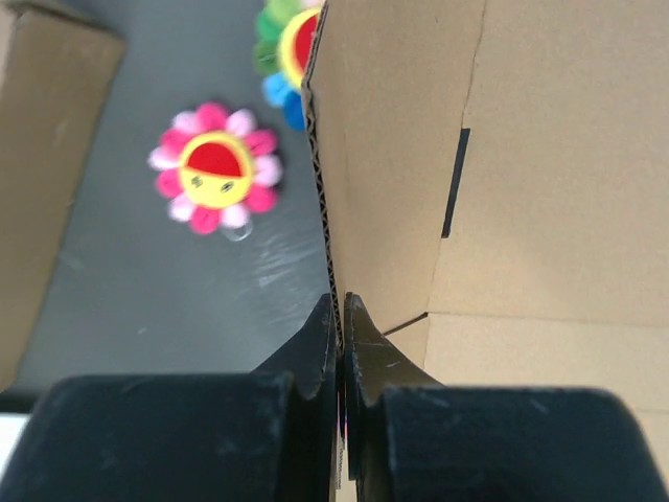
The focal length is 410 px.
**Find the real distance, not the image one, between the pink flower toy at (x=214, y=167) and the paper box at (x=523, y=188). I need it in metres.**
~0.155 metres

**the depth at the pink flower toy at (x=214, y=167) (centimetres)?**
~21.4 centimetres

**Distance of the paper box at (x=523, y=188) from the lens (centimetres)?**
~19.3 centimetres

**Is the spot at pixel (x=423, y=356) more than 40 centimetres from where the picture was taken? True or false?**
false

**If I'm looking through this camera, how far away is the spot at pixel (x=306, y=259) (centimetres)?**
~24.6 centimetres

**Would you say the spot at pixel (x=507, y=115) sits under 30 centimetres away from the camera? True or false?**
true

